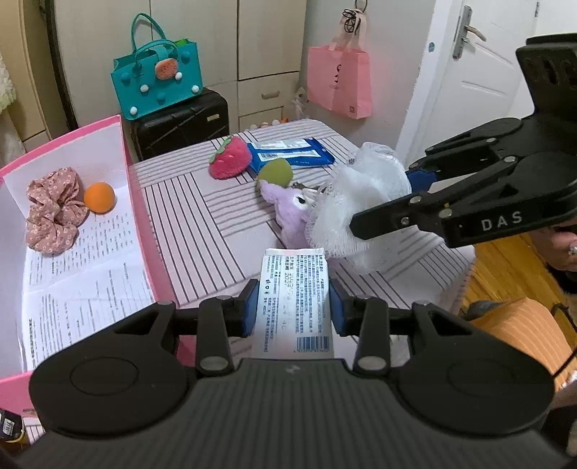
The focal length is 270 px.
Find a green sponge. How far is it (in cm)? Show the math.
Pixel: (277, 171)
Opposite edges: (262, 167), (292, 175)
Span in pixels = √((292 - 262)² + (175 - 167)²) = 31 px
True span ≈ 4.1 cm
Distance from the camera = focal length · true span / span in pixels = 270 · 4.1 / 31 = 35.7 cm
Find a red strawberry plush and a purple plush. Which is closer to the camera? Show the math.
Red strawberry plush: pixel (233, 157), depth ≈ 34.7 cm
Purple plush: pixel (293, 210), depth ≈ 27.7 cm
Depths: 27.7 < 34.7
Closer to the camera: purple plush
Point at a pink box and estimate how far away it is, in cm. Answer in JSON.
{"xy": [97, 150], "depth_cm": 27.5}
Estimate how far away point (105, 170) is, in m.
0.299
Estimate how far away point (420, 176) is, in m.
0.174
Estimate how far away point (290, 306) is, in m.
0.141
